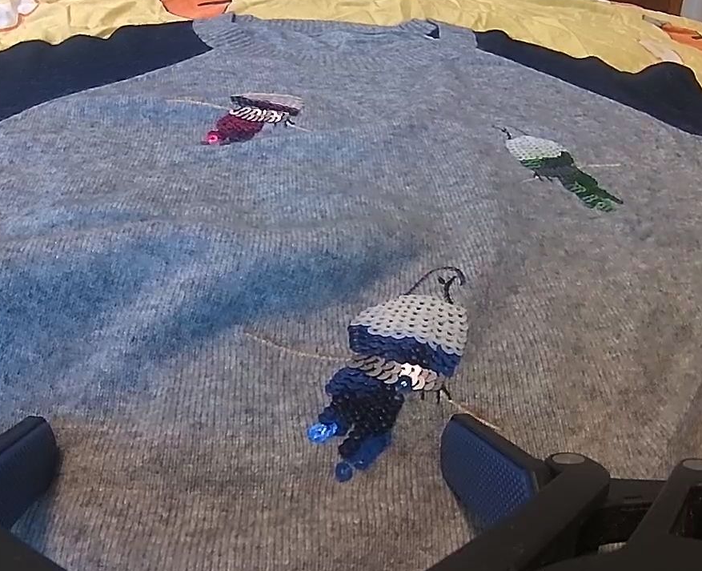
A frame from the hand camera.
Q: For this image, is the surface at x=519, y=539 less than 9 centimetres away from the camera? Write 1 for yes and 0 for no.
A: 1
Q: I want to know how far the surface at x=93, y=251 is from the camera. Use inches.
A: Approx. 6.8 inches.
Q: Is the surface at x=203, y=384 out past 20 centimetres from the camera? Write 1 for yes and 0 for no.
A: 0
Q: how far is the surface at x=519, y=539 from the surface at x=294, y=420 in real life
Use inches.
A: Approx. 3.2 inches.
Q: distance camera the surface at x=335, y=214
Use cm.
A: Approx. 21.7 centimetres.
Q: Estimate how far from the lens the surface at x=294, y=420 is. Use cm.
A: Approx. 14.7 centimetres.
